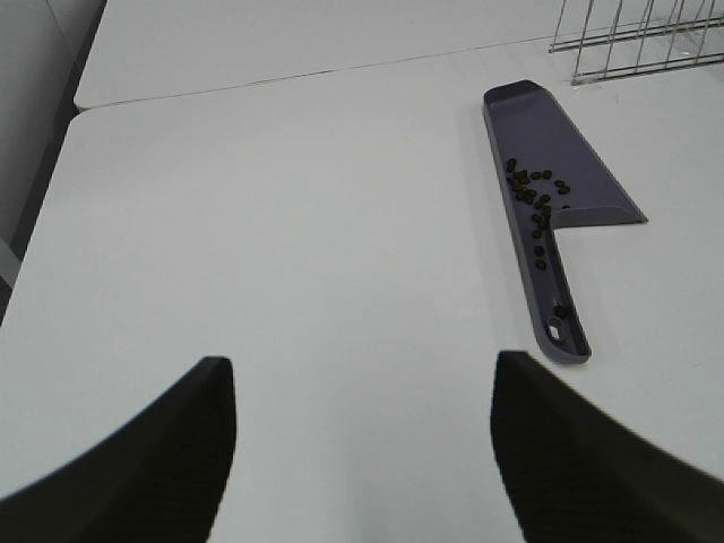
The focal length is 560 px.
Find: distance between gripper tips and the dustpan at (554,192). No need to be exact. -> 0.43 meters
